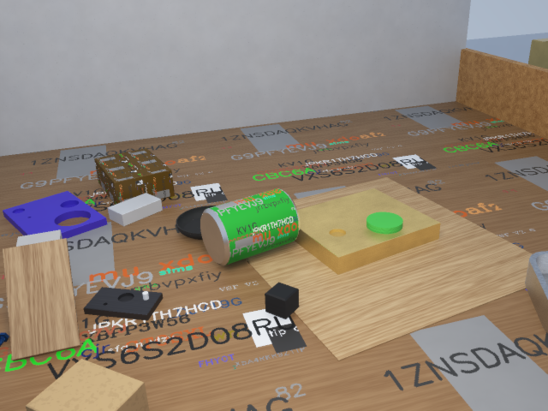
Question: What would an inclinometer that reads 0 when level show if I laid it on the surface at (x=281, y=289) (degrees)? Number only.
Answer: 0

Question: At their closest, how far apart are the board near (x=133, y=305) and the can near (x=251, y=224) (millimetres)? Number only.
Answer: 83

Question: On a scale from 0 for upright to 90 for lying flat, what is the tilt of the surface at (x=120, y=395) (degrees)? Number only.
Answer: 90

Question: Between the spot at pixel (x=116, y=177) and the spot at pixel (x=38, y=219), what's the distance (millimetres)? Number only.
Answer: 129

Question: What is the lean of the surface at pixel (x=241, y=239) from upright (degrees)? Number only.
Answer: 11

